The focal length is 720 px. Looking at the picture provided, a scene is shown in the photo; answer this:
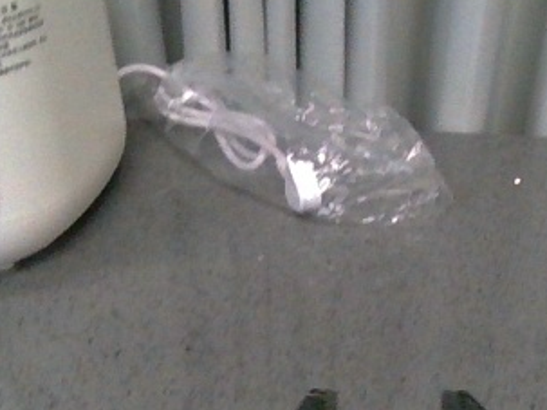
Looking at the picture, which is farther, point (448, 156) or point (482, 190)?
point (448, 156)

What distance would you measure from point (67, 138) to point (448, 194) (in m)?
0.246

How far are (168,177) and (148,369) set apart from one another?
211mm

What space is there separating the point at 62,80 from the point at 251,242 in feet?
0.481

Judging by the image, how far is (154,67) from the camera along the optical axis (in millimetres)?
593

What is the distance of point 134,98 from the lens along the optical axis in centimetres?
60.6

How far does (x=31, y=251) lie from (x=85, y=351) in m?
0.086

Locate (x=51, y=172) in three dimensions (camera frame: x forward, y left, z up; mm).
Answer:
(402, 121, 17)

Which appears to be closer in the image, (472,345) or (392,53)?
(472,345)

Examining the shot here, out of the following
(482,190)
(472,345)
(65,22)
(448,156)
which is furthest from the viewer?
(448,156)

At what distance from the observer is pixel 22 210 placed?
0.392 metres

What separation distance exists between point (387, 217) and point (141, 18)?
0.265 metres

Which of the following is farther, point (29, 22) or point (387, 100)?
point (387, 100)

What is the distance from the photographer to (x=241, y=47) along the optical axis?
0.585 metres

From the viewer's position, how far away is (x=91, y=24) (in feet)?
1.426

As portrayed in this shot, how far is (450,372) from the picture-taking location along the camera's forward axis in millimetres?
347

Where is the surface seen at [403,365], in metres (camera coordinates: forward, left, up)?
(0.353, -0.065, -0.080)

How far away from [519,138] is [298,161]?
0.224 meters

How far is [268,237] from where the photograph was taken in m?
0.462

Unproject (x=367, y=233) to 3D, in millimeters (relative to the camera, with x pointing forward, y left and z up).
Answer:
(466, -61, -19)

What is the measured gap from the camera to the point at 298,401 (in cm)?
33.1

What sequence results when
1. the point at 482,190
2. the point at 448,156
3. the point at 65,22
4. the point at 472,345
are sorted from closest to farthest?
the point at 472,345 < the point at 65,22 < the point at 482,190 < the point at 448,156

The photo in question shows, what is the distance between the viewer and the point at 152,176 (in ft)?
1.775
